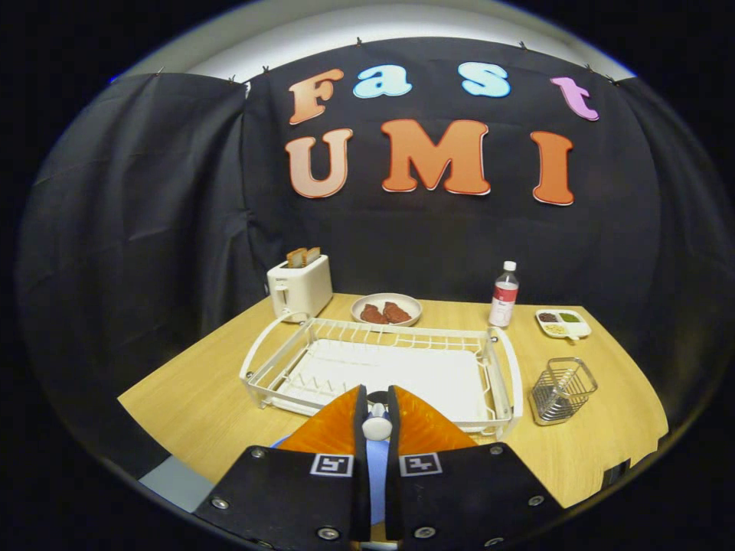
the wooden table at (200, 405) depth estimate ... 311 millimetres
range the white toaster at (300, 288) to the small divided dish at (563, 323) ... 706 millimetres
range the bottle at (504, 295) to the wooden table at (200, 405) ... 695 millimetres
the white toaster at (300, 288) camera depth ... 598 millimetres
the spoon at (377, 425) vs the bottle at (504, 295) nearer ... The spoon
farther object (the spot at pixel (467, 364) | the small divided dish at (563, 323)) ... The small divided dish at (563, 323)
